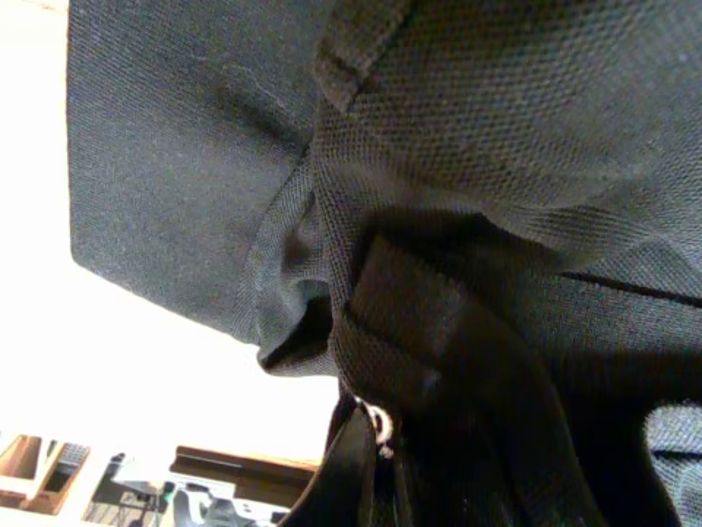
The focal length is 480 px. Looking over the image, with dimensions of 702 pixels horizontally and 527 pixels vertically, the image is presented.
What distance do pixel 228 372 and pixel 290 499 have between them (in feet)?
0.53

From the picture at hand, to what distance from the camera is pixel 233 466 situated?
366mm

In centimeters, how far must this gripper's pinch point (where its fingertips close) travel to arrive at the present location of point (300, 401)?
16.9

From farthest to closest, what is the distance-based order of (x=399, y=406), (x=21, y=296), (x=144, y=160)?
1. (x=21, y=296)
2. (x=144, y=160)
3. (x=399, y=406)

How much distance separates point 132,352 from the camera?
0.24 m

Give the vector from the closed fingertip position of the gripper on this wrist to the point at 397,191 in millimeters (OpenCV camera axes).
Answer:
(3, -48, -4)

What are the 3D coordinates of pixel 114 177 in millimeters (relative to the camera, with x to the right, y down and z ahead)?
(-68, -25, 143)

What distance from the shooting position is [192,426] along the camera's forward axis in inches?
12.87

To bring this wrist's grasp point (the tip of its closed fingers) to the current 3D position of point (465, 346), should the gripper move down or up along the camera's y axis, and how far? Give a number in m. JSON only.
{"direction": "up", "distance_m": 0.017}

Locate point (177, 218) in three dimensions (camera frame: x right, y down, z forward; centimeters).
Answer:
(-5.3, -1.4, 15.2)

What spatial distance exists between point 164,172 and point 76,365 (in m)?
0.19

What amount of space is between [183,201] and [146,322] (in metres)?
0.09

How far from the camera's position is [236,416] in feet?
0.97

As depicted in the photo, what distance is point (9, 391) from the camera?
1.120ft

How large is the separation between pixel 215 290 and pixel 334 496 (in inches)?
4.55

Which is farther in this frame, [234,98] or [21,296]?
[21,296]

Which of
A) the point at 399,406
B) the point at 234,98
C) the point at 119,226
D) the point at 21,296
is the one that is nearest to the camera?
the point at 399,406

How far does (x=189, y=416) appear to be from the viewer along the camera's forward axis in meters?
0.31

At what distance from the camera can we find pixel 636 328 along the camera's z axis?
0.11m

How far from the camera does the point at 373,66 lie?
7.7cm

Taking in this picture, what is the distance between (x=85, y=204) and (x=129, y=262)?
0.02 meters

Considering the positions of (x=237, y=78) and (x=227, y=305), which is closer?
(x=237, y=78)

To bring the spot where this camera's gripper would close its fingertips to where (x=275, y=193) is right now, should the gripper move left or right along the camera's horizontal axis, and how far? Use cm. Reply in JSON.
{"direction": "left", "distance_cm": 2.7}

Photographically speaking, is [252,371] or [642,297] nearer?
[642,297]

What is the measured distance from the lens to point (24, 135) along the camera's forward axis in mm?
137

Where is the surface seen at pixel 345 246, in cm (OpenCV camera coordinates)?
(-0.1, -0.4, 10.1)

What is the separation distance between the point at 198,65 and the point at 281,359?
0.10m
